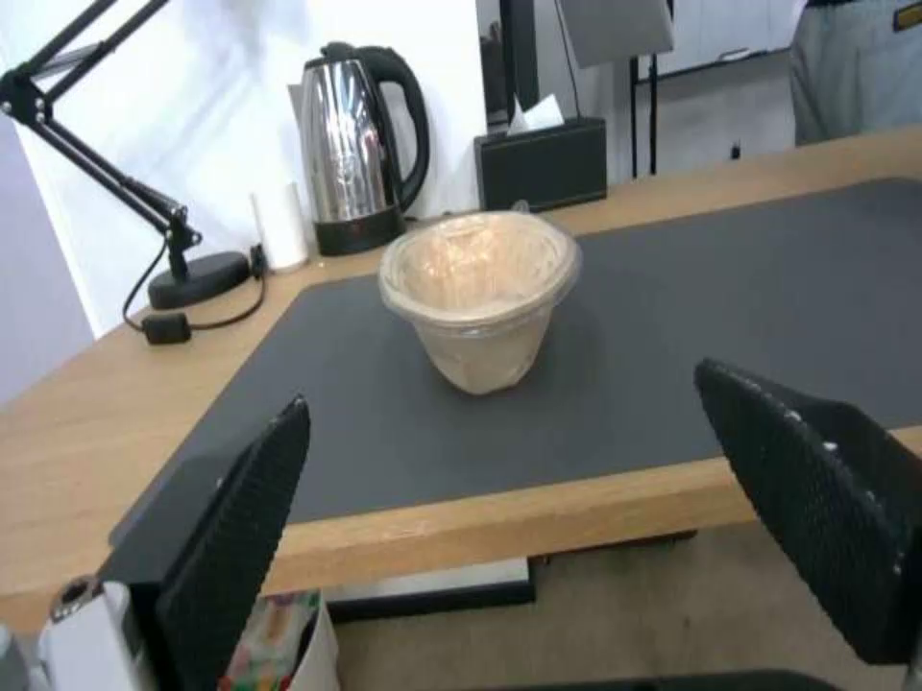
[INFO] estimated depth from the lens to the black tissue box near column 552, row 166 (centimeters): 70.5
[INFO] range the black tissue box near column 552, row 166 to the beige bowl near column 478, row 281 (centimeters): 36.1
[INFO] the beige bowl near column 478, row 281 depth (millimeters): 409
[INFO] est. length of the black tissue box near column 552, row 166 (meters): 0.200
